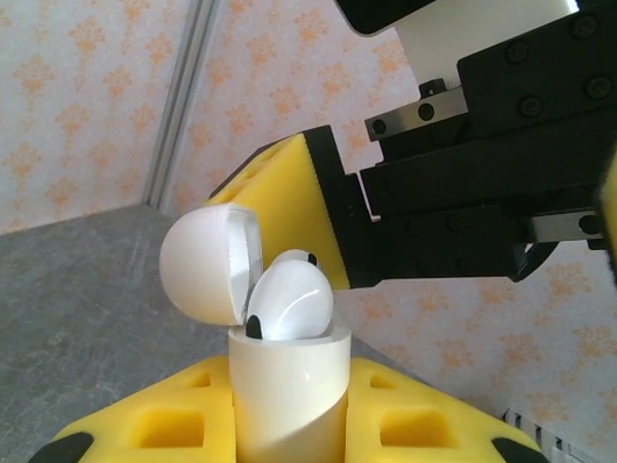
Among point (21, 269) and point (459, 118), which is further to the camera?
point (21, 269)

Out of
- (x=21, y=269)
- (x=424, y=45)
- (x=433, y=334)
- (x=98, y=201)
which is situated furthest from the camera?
(x=98, y=201)

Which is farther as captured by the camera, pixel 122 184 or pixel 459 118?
pixel 122 184

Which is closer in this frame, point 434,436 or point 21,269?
point 434,436

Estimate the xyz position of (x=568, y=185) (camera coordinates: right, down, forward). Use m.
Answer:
(0.072, -0.013, 0.129)

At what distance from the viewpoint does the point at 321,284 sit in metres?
0.080

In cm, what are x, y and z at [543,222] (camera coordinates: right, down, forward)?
(7.2, -0.3, 14.3)

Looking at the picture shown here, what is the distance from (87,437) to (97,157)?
774 millimetres

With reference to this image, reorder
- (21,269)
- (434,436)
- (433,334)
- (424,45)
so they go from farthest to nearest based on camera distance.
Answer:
(433,334), (21,269), (424,45), (434,436)

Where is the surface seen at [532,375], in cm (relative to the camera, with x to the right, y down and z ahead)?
(32.6, 20.9, 68.8)

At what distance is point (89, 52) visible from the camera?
0.637 meters

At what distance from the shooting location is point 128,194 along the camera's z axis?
0.859m

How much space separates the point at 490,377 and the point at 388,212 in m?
0.638

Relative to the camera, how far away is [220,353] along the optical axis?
23.19 inches

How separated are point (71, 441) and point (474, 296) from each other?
698mm

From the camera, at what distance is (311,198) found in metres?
0.153

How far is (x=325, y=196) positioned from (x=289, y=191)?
17 millimetres

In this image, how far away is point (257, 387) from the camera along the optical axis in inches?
2.79

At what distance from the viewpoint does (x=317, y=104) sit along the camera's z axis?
736 millimetres

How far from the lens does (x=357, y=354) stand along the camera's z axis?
695mm

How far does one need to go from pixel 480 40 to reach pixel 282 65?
65.1 cm

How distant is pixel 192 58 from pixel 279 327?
31.76 inches

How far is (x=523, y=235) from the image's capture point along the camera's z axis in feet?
0.481
